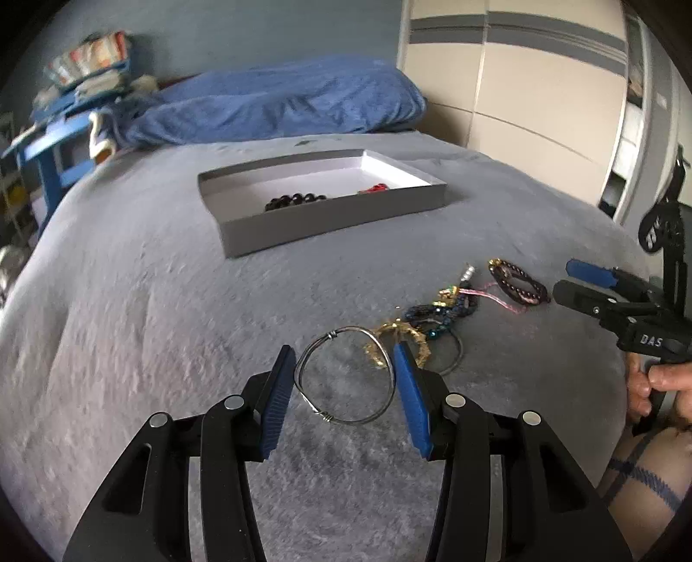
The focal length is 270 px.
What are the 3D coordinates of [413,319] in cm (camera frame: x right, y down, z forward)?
(4.5, 2.3, 17.6)

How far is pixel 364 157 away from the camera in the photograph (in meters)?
0.444

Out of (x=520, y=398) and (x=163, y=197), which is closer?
(x=520, y=398)

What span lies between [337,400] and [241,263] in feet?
0.473

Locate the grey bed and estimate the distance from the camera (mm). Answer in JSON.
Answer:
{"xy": [151, 323], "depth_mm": 157}

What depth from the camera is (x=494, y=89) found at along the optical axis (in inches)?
40.82

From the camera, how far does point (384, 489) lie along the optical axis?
0.306 ft

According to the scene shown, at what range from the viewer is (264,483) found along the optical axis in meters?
0.092

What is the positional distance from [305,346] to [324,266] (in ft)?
0.274

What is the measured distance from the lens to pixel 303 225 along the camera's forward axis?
0.242 metres

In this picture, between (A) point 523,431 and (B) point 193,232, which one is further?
(B) point 193,232

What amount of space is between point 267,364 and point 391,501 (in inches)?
3.96

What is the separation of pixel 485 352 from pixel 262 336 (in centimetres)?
14.8

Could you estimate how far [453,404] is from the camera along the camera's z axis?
7.2cm

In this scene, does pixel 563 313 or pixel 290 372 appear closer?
pixel 290 372

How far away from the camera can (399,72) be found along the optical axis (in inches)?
36.80

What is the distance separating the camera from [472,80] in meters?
1.135

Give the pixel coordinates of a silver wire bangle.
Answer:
(347, 376)

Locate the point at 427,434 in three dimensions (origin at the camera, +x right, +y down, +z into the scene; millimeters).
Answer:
(23, 43, 66)
